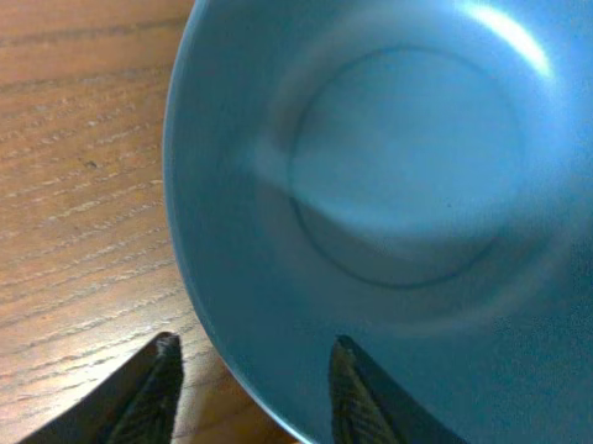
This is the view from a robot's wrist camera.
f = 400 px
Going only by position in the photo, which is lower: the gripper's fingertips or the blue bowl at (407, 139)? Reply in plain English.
In the photo, the gripper's fingertips appear lower than the blue bowl at (407, 139).
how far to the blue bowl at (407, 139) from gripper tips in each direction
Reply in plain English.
Looks like 6.1 cm right, 3.5 cm up and 8.4 cm forward.
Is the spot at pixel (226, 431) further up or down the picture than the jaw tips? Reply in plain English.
The spot at pixel (226, 431) is further down in the picture.
